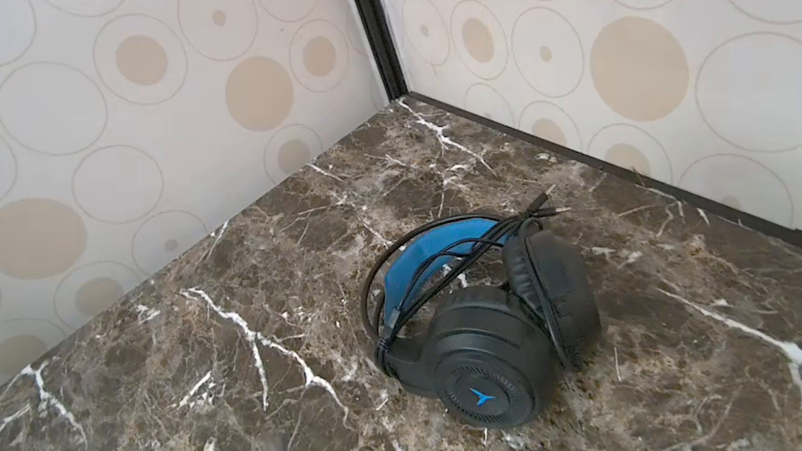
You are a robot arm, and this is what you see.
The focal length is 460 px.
**How much is the width of the black headphones at (516, 331)?**
17.1 cm

